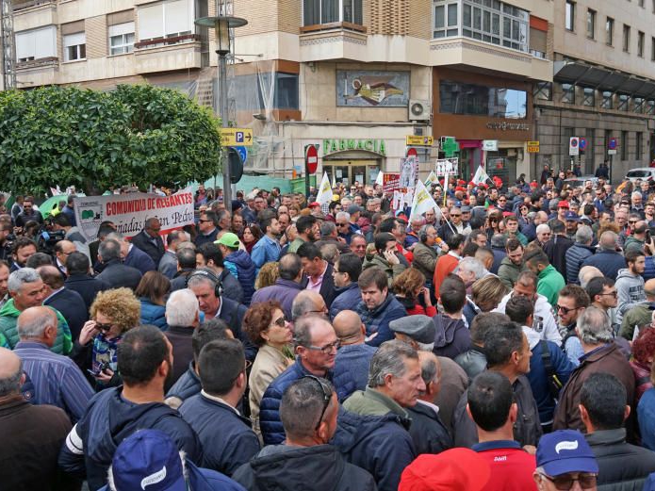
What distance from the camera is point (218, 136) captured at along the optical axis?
43.8 feet

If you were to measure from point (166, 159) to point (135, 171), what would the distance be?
0.53 meters

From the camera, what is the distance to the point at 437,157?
30.1m

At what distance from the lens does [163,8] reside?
2952 cm

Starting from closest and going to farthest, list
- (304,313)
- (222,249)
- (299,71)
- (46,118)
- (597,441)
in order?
(597,441) < (304,313) < (222,249) < (46,118) < (299,71)

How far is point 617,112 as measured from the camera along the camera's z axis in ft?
141

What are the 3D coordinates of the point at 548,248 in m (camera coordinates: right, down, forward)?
(2.82, 0.04, 9.27)

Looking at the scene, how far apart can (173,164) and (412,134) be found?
59.5 feet

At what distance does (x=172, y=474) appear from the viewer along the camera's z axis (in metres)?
2.60

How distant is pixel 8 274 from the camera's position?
6503 mm

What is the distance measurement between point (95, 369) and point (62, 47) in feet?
108

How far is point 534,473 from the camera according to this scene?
2881 millimetres

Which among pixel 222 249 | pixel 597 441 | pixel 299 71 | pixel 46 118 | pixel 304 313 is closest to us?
pixel 597 441

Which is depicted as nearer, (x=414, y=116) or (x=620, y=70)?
(x=414, y=116)

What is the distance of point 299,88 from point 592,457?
2619 cm

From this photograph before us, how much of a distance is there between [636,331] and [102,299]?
3.87 metres

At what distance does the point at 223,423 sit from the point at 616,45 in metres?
43.8

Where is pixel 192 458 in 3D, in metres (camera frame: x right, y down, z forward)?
(-0.60, 0.96, 3.35)

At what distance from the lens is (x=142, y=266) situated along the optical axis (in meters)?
8.65

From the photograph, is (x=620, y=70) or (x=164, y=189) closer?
(x=164, y=189)

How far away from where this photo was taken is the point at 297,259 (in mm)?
6484

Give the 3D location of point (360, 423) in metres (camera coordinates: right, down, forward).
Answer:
(0.16, 0.85, 3.49)

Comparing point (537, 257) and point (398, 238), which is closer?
point (537, 257)
